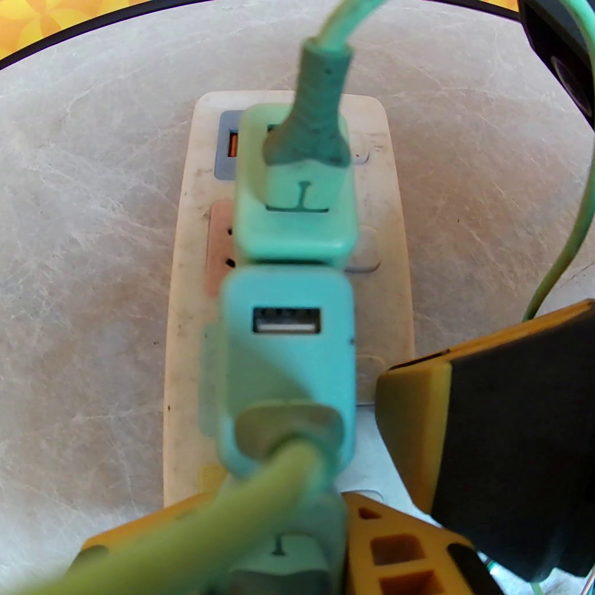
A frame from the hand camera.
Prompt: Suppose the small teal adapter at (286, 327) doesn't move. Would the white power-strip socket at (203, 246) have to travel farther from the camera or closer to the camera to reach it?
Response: Closer

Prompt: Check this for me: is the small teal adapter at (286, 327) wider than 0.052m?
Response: Nope

